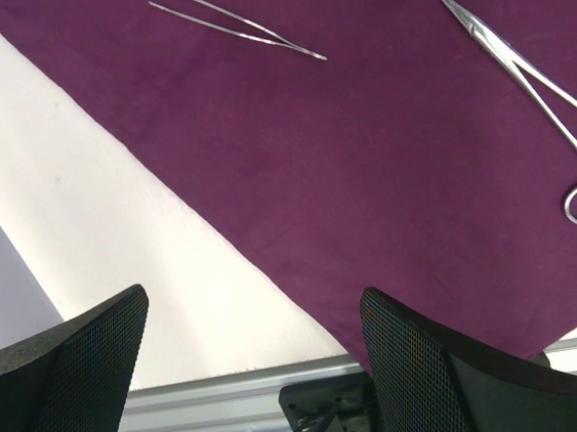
Only counting the approach direction, the tweezers at pixel (284, 42) is forward of the fingertip plane by 14.5 cm.
Measured sideways from the fingers, the position of the tweezers at pixel (284, 42) is 1.6 cm to the right.
